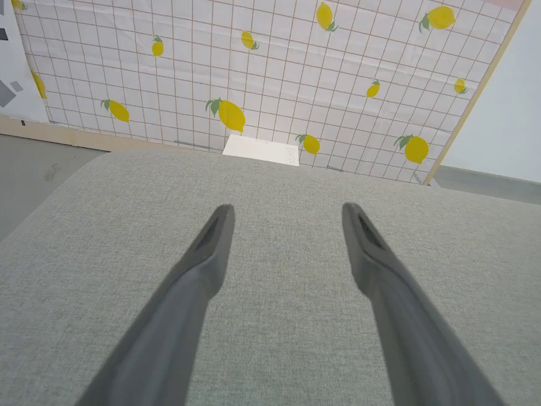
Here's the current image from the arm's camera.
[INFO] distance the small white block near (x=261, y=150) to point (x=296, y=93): 0.18 meters
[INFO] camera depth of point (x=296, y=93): 0.72 meters
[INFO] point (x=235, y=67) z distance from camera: 0.69 meters
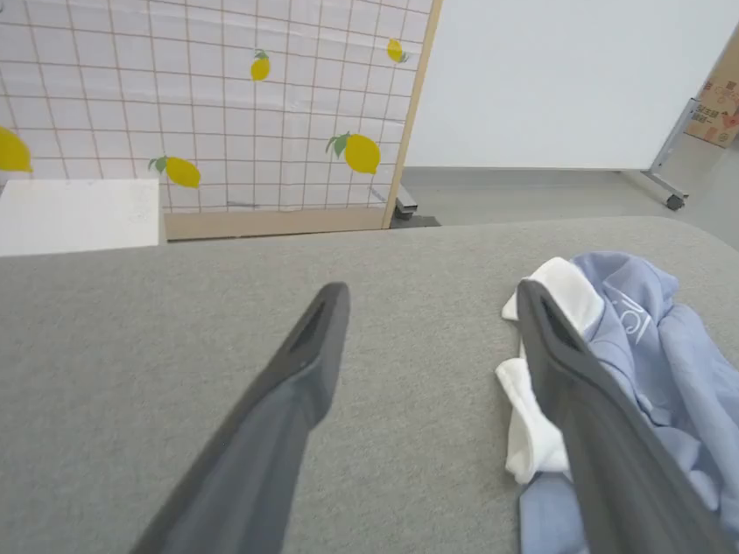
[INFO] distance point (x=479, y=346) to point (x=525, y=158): 1.06 meters
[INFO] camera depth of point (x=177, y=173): 0.75 meters
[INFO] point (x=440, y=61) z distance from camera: 0.94 meters
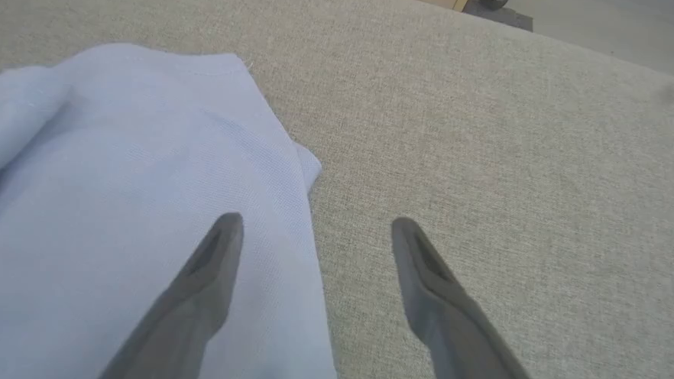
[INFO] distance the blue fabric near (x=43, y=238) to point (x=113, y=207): 0.03 meters
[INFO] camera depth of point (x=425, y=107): 0.22 meters
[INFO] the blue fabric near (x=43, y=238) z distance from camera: 0.14 meters
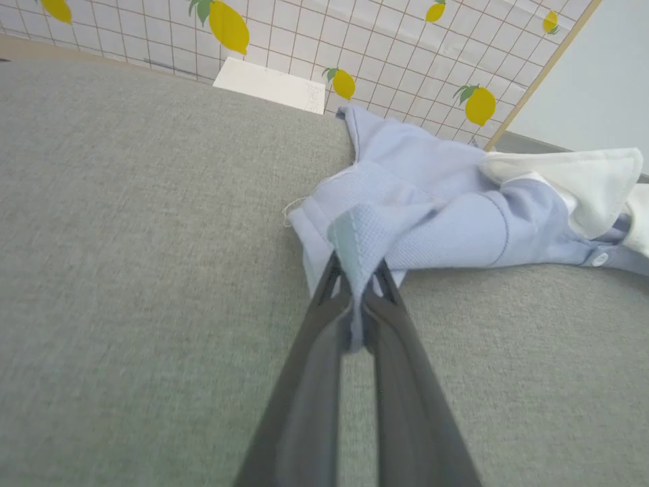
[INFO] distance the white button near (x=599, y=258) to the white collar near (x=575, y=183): 0.07 meters
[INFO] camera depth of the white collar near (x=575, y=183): 0.19 meters
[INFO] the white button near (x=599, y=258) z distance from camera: 0.22 meters
